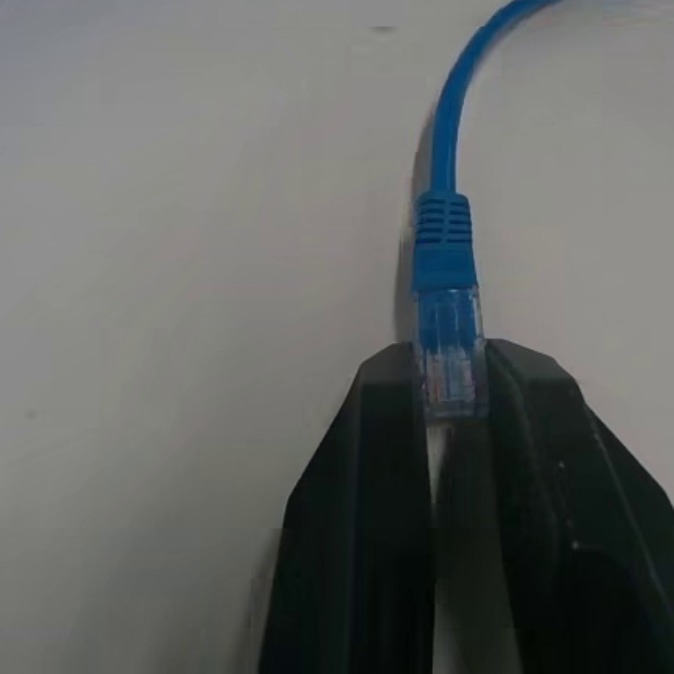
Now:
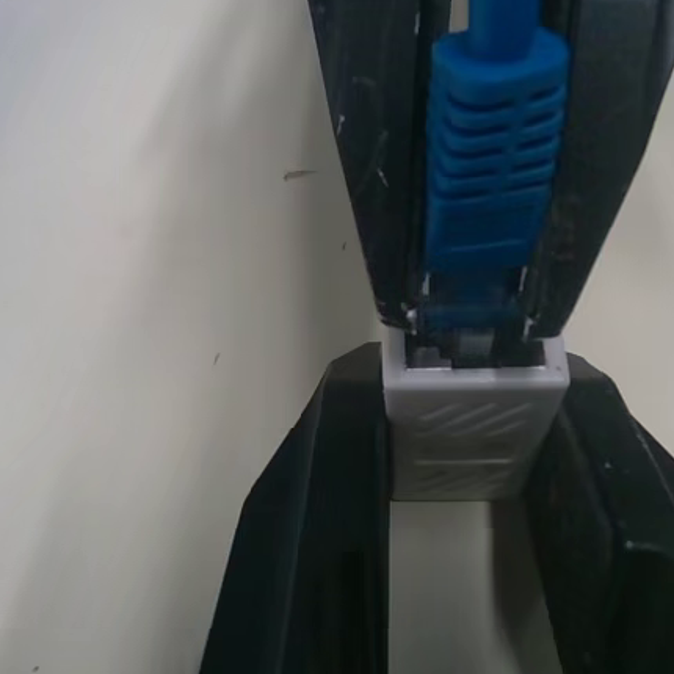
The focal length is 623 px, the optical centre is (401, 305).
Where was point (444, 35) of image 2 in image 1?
moved
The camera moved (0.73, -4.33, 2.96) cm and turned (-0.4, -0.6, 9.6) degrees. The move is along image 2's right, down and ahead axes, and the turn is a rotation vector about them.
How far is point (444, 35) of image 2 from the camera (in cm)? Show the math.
Match in image 1: it moved, so can't triangulate
Estimated depth ~ 5.7 cm
